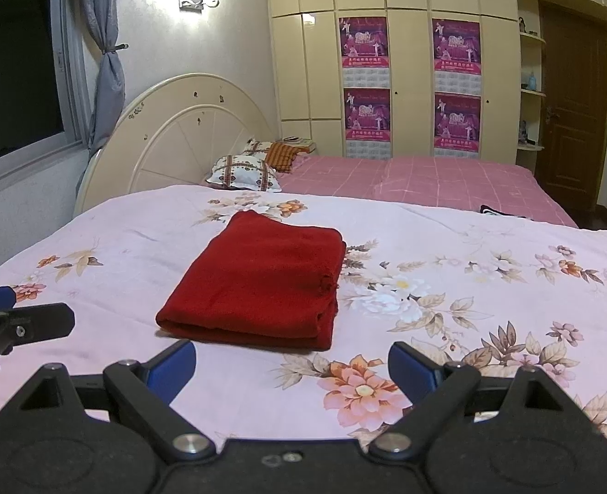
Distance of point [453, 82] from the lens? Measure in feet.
That's 7.7 feet.
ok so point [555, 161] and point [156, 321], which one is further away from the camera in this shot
Point [555, 161] is further away.
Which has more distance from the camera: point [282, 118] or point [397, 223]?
Point [282, 118] is the more distant one.
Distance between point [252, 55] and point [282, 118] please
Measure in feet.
Around 2.3 feet, point to point.
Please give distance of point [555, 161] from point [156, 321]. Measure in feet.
11.8 feet
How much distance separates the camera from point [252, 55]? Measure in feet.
Estimated at 7.8 feet.
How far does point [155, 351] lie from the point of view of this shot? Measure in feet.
It's about 1.2 feet away.
